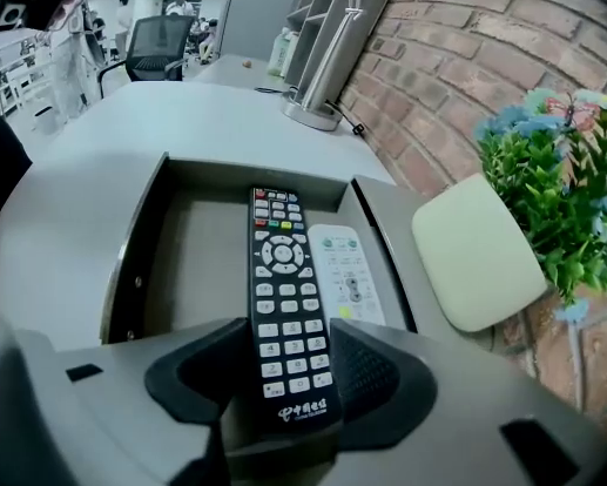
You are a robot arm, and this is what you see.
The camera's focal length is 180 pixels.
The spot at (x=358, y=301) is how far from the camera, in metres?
0.126 metres
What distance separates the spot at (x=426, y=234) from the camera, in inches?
5.5 inches
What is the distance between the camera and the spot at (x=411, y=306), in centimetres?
11.5 centimetres
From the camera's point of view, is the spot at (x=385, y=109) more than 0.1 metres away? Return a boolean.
true
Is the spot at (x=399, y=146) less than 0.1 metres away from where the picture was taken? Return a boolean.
false
